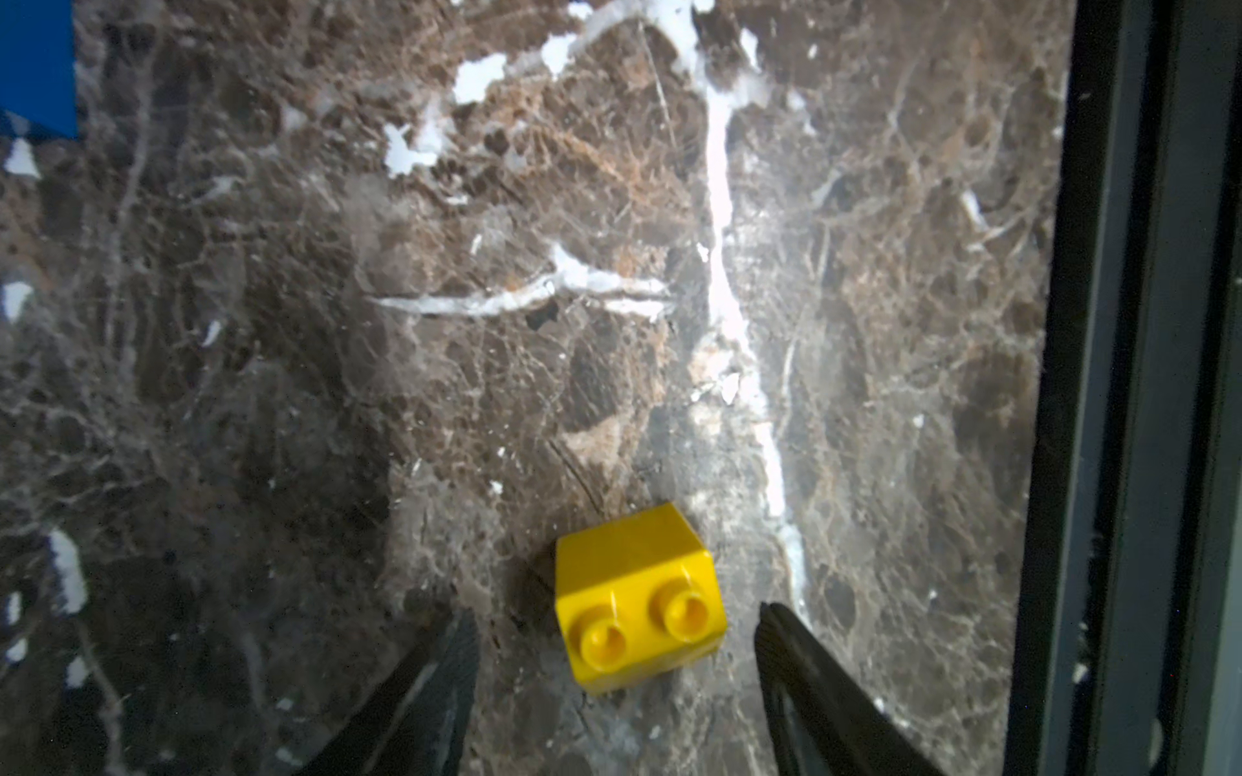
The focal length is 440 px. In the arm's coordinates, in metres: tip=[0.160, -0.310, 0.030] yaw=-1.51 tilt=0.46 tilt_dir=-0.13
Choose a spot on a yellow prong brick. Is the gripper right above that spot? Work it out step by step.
Yellow prong brick: at (640, 607)
Spot straight below the gripper: (610, 622)
Gap right in the picture ≈ 0.005 m
Gap up in the picture ≈ 0.009 m
Picture right, in the arm's axes = (cos(yaw), sin(yaw)) = (cos(-1.51), sin(-1.51)) = (0.061, -0.998)
Picture up, in the arm's axes = (-sin(yaw), cos(yaw)) = (0.998, 0.061)
Move = gap right × picture right + gap up × picture up = 0.005 × (0.061, -0.998) + 0.009 × (0.998, 0.061) = (0.009, -0.004) m
New position = tip + move = (0.160, -0.310) + (0.009, -0.004) = (0.169, -0.314) m
Length of the move = √(0.009² + (-0.004)²) = 0.010 m
Lined up (within 0.02 m)? 0.010 < 0.02, so yes
